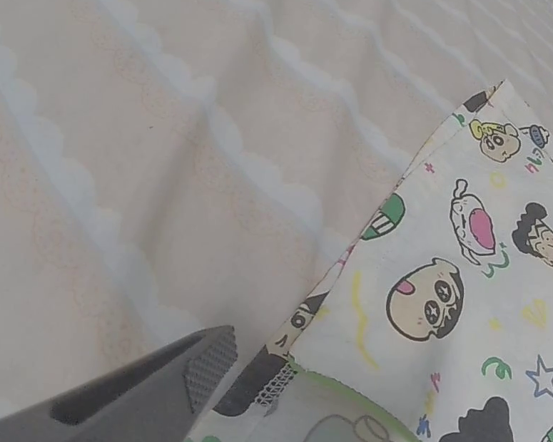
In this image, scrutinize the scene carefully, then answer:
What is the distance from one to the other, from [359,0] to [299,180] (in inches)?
8.03

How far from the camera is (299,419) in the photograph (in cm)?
14.0

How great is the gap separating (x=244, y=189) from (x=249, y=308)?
56 mm

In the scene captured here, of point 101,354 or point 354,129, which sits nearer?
point 101,354

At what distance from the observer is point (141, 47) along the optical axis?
20.6 centimetres

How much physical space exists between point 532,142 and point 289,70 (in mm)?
196

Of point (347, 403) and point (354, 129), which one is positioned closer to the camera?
point (347, 403)

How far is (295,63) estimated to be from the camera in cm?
23.1

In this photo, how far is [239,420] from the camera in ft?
0.45

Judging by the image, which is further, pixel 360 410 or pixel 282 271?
pixel 282 271

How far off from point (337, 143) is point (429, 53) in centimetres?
15.3

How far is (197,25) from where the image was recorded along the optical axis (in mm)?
224

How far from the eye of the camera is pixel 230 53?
22.0 cm

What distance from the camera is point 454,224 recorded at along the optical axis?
0.657ft

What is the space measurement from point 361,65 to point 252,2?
94 millimetres

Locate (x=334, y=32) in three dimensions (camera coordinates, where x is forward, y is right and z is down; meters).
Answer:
(0.256, 0.037, -0.141)

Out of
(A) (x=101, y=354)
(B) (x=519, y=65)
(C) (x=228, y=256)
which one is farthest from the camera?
(B) (x=519, y=65)

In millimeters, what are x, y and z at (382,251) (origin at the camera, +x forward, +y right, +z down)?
(175, 50, 15)

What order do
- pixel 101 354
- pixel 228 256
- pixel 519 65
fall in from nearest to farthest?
pixel 101 354, pixel 228 256, pixel 519 65

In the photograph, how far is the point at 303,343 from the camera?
6.00 inches

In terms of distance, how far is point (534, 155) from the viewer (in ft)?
0.76

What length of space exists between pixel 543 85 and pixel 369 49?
0.24 m

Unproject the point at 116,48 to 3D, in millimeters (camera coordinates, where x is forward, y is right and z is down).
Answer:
(201, -96, -92)
